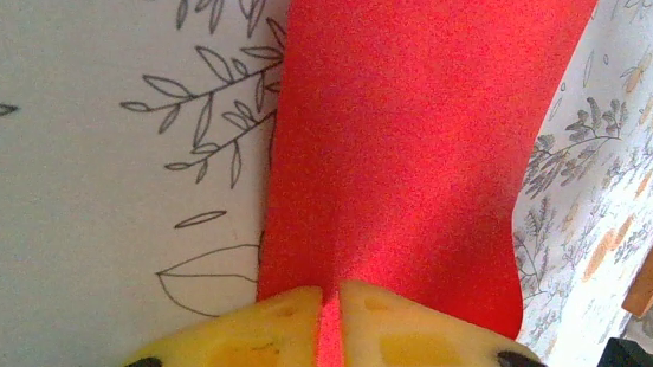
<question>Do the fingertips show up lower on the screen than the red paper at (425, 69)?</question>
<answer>yes</answer>
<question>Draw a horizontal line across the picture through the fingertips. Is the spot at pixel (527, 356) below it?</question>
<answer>yes</answer>
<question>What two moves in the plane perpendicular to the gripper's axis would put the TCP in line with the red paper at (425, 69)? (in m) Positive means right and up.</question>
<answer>(0.017, 0.047)</answer>
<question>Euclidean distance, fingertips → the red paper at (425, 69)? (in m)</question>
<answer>0.051</answer>
